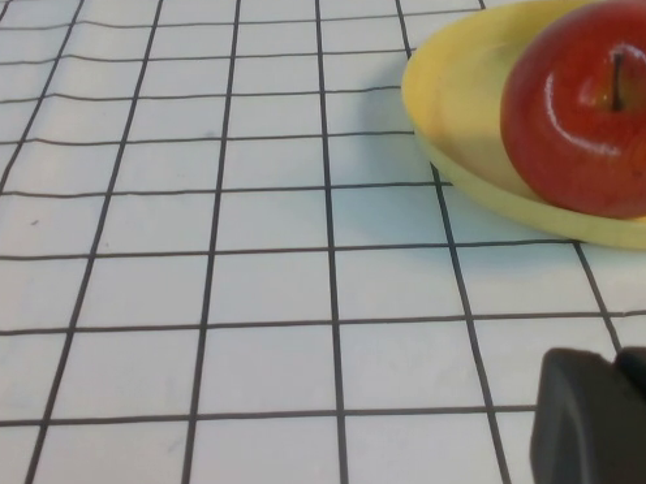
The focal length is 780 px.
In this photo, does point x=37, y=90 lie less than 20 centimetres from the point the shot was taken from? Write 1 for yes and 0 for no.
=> 0
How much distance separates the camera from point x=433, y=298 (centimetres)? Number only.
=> 28.6
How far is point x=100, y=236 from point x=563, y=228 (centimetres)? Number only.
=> 18.0
